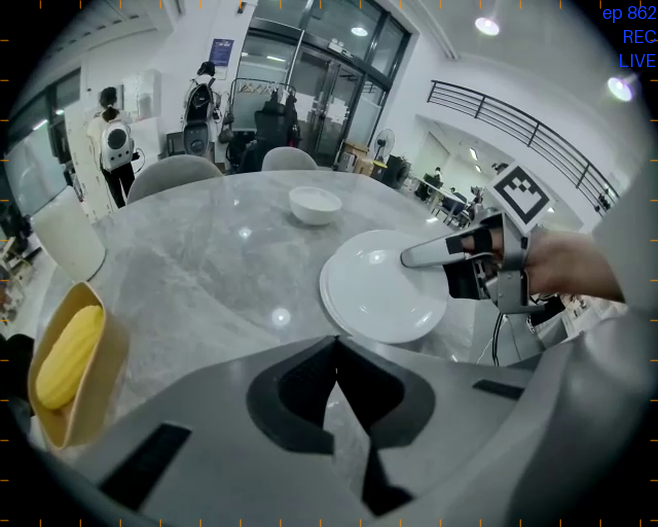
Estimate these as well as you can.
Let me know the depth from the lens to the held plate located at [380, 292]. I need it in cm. 18.3
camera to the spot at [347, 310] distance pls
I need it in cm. 17.5
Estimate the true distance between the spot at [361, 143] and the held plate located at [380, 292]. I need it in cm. 449.6
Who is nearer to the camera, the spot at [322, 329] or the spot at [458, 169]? spot at [322, 329]
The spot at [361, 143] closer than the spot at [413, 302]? Nope.
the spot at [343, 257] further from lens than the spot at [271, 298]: Yep.
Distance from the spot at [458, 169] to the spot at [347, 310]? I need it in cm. 593.7
